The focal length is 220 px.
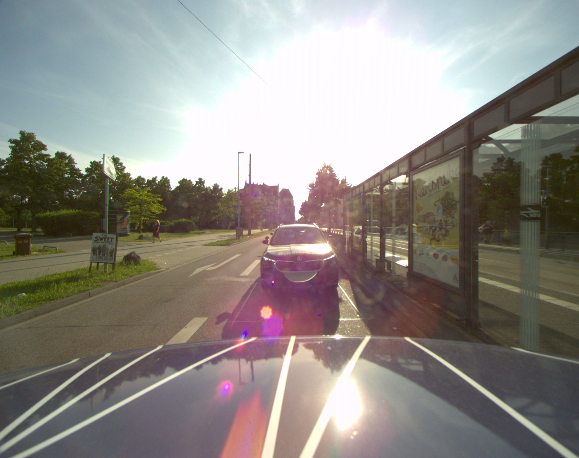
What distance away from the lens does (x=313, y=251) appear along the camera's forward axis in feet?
19.6

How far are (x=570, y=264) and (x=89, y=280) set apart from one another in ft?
56.3

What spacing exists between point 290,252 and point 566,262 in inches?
469

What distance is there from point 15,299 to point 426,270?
26.8 ft

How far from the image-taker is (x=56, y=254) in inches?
419

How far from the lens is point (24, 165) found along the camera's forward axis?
32721 mm

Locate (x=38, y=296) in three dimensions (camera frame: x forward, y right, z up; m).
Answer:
(5.08, -5.58, -1.49)

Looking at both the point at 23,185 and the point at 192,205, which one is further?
the point at 192,205

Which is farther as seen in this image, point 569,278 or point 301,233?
point 569,278

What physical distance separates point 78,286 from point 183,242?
13.2m

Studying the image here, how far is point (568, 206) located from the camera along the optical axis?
2320 centimetres

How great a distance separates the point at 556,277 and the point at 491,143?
27.7ft

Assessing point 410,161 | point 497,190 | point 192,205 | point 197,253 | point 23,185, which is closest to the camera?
point 410,161

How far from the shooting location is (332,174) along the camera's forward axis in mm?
16749

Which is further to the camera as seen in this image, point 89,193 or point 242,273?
point 89,193

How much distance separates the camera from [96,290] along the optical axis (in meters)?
5.57

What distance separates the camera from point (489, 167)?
4.19 m

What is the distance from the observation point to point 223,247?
54.4ft

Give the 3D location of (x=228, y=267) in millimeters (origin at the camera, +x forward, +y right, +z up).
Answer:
(8980, -2423, -1522)

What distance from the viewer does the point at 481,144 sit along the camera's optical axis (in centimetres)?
242

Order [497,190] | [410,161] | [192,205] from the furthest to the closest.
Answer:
[192,205]
[497,190]
[410,161]

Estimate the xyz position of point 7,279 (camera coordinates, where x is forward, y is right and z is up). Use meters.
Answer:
(6.43, -7.95, -1.41)

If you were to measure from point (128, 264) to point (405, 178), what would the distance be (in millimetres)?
9086
